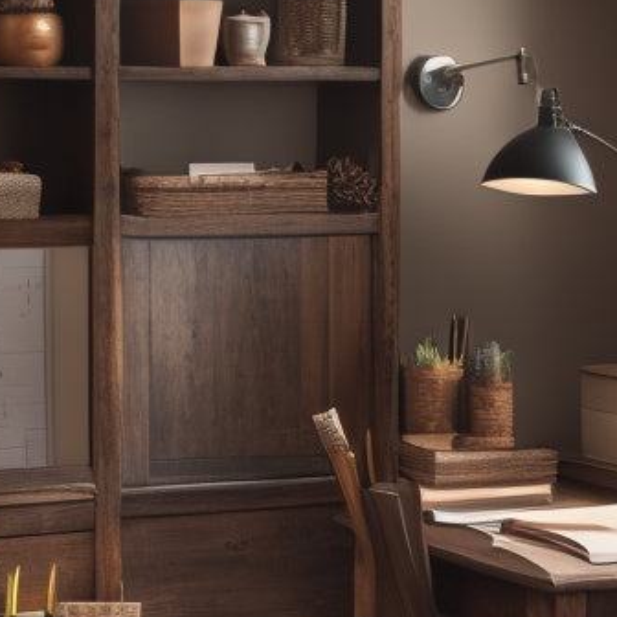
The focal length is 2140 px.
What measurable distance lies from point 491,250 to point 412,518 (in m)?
1.69

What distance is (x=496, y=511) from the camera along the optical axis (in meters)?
4.57

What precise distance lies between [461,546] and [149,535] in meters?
0.83

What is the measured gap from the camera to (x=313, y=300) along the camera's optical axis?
4883mm

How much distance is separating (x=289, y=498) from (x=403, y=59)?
1.09 meters

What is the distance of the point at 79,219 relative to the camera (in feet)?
15.3

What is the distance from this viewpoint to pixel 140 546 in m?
4.75

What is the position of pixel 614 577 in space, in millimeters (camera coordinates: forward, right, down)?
(3984, 566, 499)

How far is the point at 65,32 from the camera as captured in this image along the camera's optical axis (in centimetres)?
483

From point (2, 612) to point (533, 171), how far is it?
148 cm

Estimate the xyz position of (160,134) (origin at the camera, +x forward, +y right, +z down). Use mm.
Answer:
(5038, -347, -406)

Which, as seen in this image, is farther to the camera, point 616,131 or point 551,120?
point 616,131

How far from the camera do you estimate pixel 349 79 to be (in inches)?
193

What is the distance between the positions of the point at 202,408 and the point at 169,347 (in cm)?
16

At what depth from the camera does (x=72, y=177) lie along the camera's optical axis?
484 centimetres

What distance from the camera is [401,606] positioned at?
149 inches

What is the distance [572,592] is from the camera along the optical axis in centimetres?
396

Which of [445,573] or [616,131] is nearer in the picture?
[445,573]

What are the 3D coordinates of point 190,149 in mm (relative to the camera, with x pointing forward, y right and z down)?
(5067, -279, -374)

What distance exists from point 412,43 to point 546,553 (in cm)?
154
